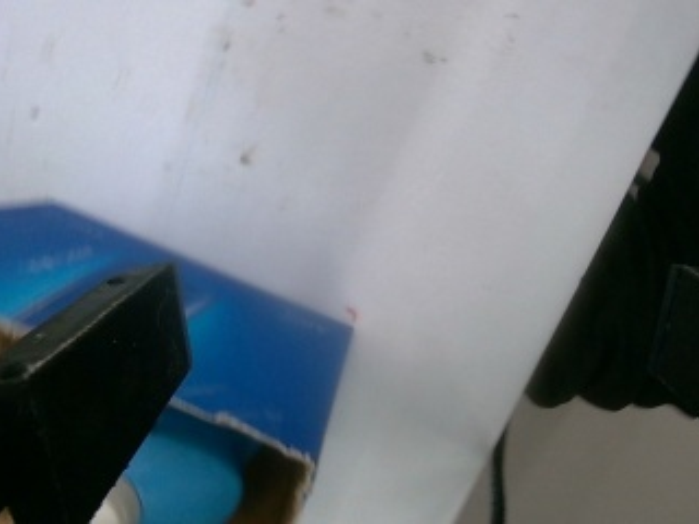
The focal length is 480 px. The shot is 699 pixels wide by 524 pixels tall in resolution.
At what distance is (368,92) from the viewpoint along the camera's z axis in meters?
0.32

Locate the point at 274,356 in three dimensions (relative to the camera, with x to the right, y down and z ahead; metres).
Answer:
(-0.043, 0.054, 0.273)

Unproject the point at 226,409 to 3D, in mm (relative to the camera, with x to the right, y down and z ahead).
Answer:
(-54, 65, 210)

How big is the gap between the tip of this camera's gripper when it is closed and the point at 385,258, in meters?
0.24

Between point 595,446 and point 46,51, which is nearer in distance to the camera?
point 46,51

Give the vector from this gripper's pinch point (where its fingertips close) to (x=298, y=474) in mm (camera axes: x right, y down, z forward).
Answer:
(-38, 90, 104)

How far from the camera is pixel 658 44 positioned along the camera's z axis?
0.30m

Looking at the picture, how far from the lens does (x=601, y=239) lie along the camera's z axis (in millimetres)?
331

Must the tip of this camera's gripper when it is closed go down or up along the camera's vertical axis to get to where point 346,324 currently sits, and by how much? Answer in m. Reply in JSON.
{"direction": "down", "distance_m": 0.040}

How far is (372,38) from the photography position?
0.32 meters

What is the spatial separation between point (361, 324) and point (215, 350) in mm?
134

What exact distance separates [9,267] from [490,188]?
28.9cm

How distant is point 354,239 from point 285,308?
2.81 inches

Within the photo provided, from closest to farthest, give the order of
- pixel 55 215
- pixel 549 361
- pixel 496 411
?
1. pixel 55 215
2. pixel 496 411
3. pixel 549 361

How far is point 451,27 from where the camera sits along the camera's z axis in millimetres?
309

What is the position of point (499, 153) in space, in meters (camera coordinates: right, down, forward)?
(0.104, -0.075, 0.324)

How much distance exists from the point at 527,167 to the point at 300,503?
25.4 cm

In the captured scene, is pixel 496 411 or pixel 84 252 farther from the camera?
pixel 496 411

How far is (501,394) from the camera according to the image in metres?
0.36

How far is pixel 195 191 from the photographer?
1.148 feet

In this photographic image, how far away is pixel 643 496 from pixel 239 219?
1233 mm

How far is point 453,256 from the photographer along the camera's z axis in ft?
1.13

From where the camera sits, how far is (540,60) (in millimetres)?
309

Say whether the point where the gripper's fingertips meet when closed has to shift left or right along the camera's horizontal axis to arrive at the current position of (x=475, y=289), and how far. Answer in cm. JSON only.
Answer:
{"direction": "right", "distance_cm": 7.8}

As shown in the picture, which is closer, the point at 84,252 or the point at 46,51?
the point at 84,252

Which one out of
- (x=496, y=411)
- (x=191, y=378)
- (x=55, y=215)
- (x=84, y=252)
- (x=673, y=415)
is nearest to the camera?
(x=191, y=378)

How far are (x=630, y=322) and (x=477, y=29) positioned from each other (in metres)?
0.29
